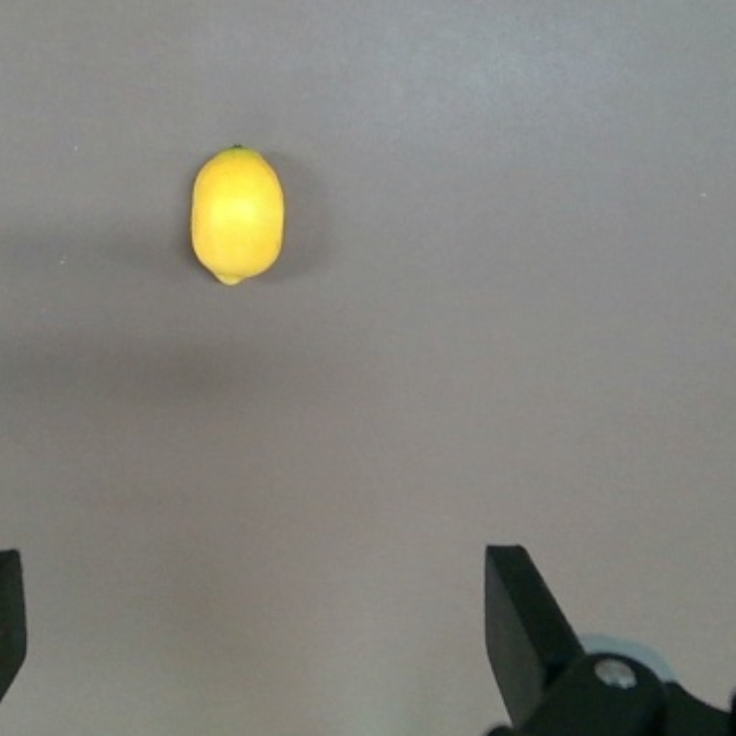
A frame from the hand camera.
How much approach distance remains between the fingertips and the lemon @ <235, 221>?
Something like 0.354m.
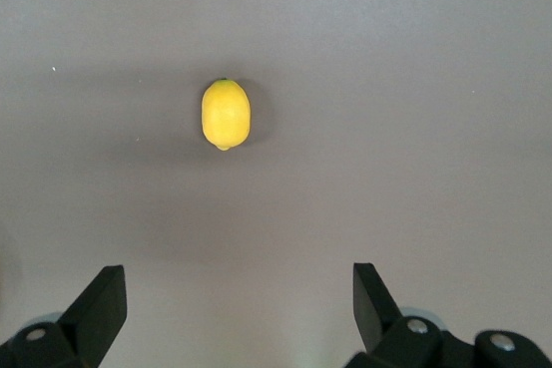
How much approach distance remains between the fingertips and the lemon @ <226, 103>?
Something like 0.320m.
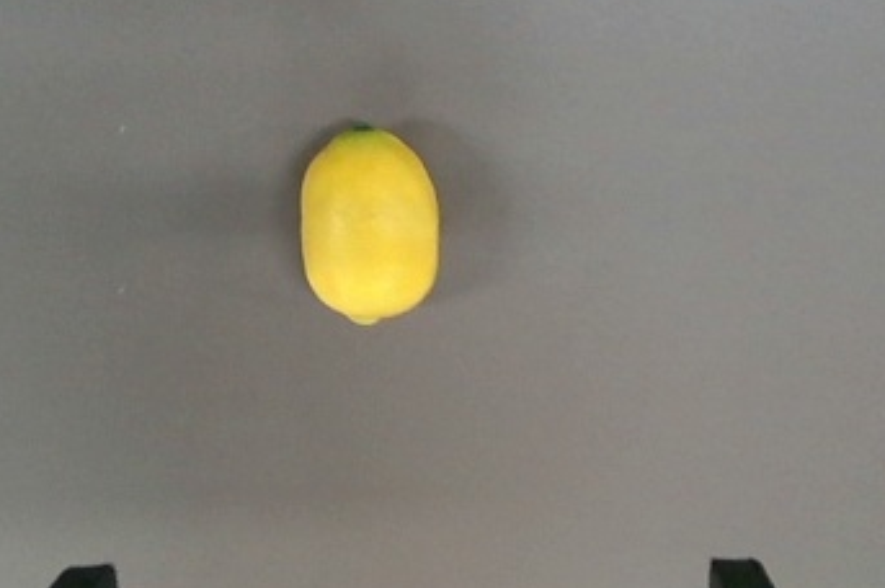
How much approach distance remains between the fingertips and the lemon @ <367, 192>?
Something like 0.274m.
